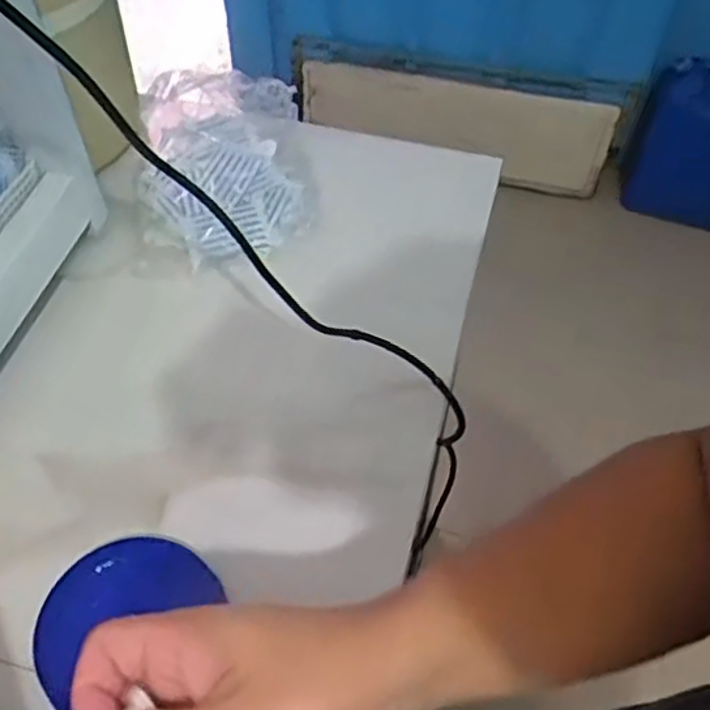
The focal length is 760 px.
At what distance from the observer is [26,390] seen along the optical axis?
63.1cm

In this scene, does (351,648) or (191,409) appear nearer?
(351,648)

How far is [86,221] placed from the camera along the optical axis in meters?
0.694

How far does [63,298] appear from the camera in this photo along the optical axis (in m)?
0.689

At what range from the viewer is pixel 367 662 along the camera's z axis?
31.2 cm

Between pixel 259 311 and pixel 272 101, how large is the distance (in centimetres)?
26.0

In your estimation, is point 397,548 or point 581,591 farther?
point 397,548

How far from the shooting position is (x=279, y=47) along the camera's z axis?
200.6 centimetres

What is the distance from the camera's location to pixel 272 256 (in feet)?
2.337

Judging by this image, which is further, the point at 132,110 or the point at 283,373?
the point at 132,110

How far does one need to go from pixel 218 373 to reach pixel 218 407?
34 mm

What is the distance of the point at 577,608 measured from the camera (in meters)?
0.359

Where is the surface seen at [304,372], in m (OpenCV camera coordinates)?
(-0.041, 0.014, 0.622)

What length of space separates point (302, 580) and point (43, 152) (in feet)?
1.338

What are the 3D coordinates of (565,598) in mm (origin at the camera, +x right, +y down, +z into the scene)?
(100, 115, 359)

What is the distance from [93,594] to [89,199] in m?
0.360

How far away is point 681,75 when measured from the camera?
166.5 centimetres

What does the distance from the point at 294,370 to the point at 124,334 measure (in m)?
0.157

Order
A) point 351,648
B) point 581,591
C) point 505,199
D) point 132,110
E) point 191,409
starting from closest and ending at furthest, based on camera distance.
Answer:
point 351,648 < point 581,591 < point 191,409 < point 132,110 < point 505,199

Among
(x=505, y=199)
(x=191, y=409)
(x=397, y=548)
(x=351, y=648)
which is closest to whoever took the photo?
(x=351, y=648)

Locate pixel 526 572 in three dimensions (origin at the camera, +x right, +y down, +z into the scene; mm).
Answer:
(82, 103, 360)

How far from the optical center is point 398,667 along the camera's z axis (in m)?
0.315
